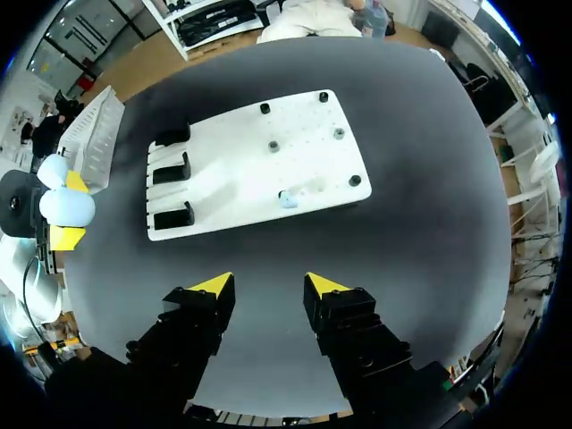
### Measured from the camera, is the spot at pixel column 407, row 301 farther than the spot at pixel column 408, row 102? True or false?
false

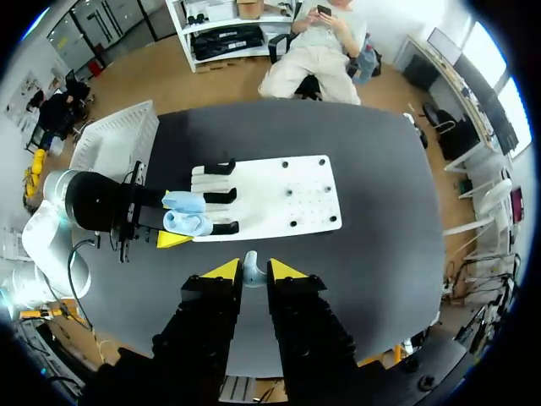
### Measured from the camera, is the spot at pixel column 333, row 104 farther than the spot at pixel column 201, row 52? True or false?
false

